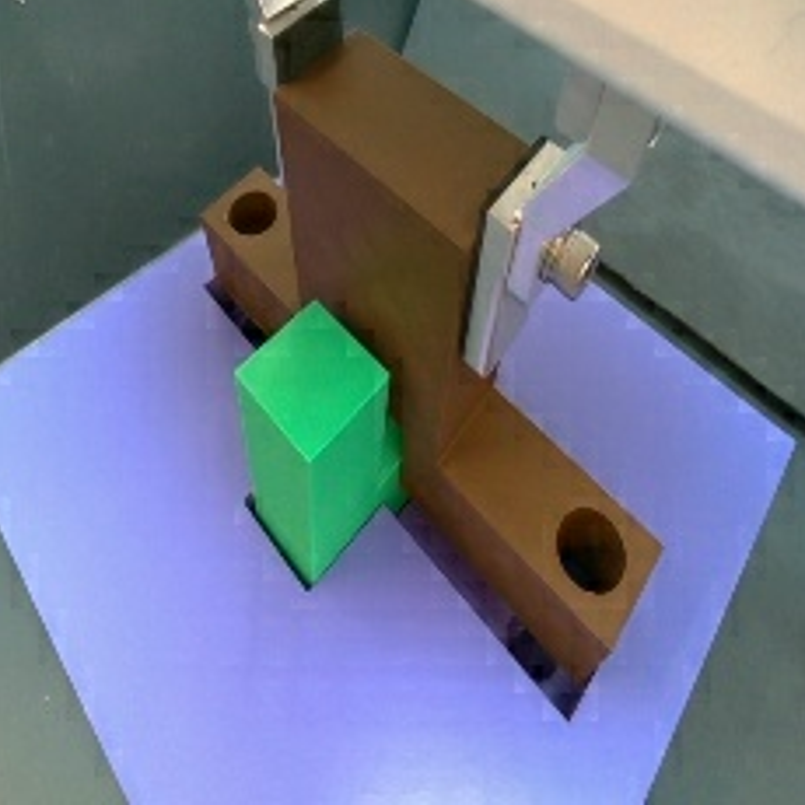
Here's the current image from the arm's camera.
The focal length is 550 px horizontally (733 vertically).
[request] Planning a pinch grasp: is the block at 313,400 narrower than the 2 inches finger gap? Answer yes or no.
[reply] yes
